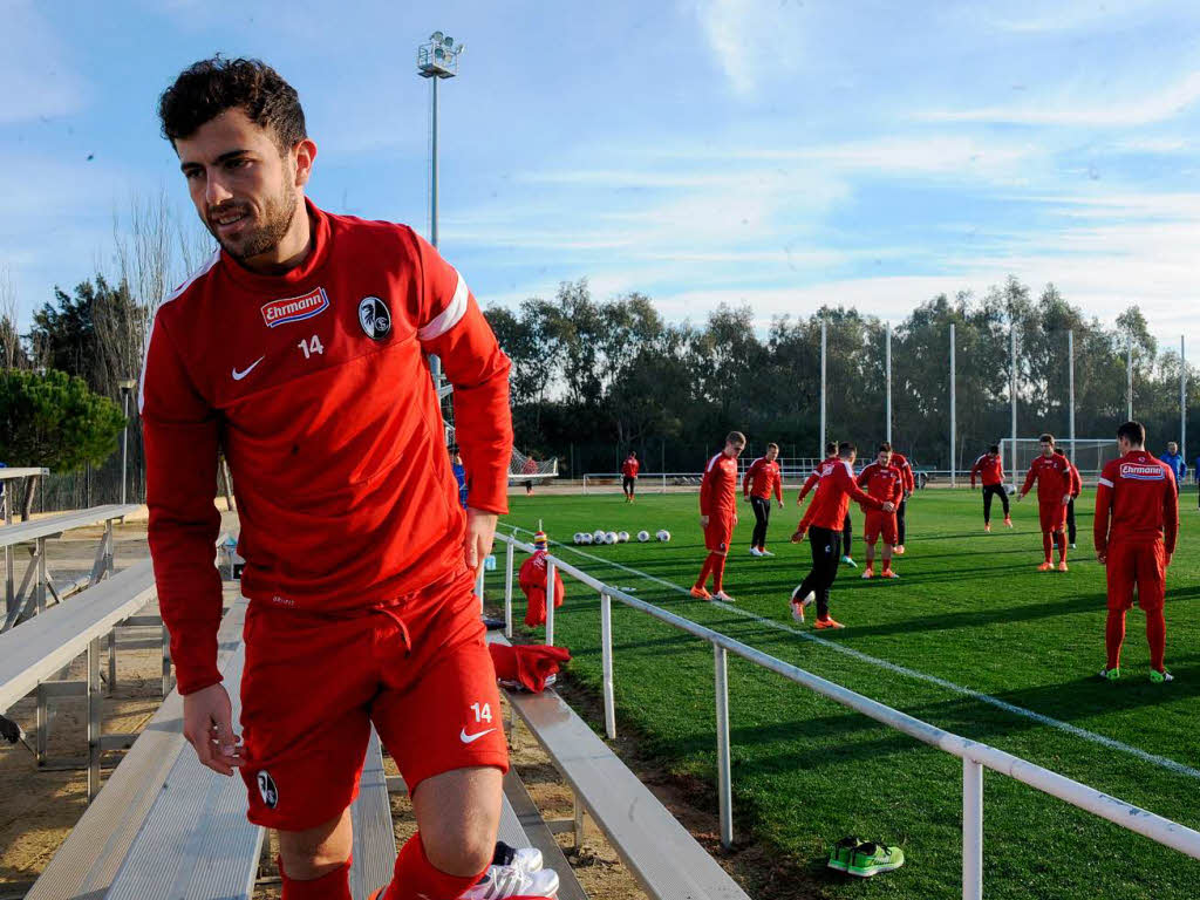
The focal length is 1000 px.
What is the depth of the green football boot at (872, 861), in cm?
414.5
